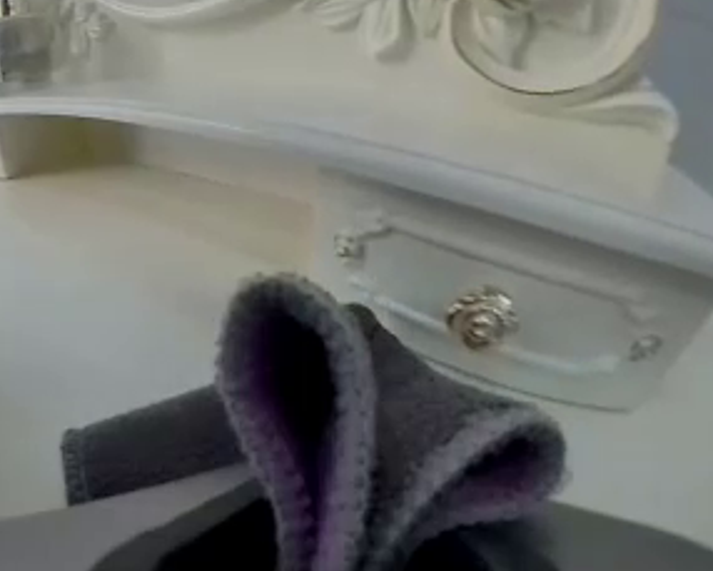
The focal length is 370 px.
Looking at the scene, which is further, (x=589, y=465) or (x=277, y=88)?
(x=277, y=88)

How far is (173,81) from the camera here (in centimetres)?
29.1

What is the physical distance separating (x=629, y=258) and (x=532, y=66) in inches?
5.47

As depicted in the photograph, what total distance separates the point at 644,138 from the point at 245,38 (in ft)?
0.91

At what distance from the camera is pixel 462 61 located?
0.654 ft

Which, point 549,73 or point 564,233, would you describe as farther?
point 549,73

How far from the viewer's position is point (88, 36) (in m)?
0.30

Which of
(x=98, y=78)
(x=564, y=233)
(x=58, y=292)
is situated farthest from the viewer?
(x=98, y=78)

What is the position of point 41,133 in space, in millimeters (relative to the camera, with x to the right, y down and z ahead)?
(-347, -168, 318)

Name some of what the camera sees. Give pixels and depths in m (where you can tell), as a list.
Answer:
- raised drawer shelf (534, 280): 0.124 m
- grey-purple cloth (347, 479)

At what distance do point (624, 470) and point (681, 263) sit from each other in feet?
0.29

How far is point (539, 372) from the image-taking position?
0.14 m

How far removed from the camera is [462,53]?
7.71 inches

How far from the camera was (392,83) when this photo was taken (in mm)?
224

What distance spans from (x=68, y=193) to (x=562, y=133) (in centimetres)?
39.4

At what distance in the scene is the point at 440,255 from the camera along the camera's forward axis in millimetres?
138

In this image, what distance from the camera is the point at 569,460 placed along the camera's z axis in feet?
0.44

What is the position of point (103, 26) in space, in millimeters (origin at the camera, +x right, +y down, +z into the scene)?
(-255, -266, 288)
